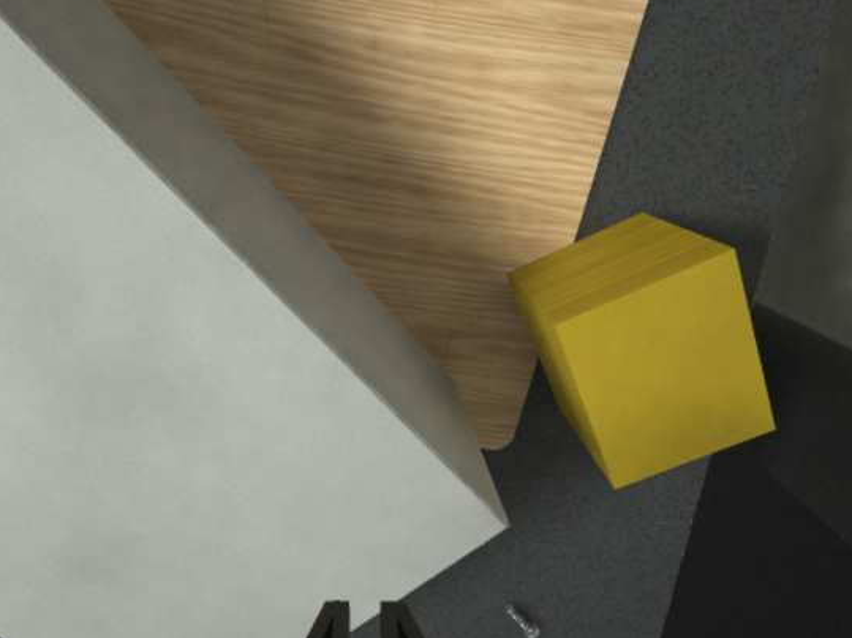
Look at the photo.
**closest to fingertips? the box at (116, 360) / the bolt**
The box.

**L/R offset to the block at (647, 345) from the tips?**
Right 8.6 cm.

**how far to strafe and how far to raise or lower to aim at point (252, 390)**
Left 2.8 cm; up 2.4 cm.

**is point (689, 436) more right than the gripper fingers
Return a boolean.**
True

